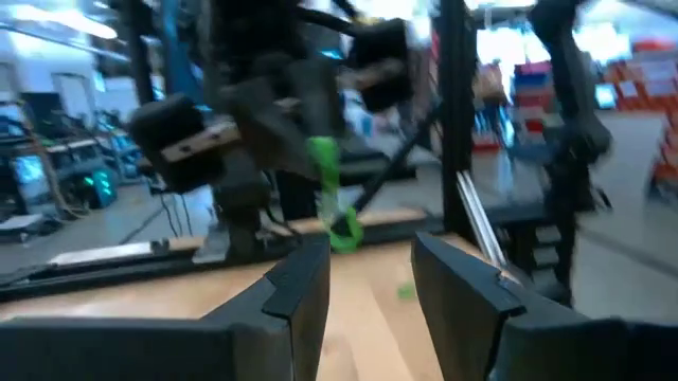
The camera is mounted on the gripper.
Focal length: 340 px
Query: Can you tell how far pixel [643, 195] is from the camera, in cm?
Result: 283.8 centimetres
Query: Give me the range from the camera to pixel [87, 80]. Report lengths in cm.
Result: 443.8 centimetres
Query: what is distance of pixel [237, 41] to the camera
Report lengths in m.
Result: 0.220 metres
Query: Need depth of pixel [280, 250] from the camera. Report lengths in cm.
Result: 56.1 centimetres
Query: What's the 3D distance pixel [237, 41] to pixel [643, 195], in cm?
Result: 368.6 centimetres
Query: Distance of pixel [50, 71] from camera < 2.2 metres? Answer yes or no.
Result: No
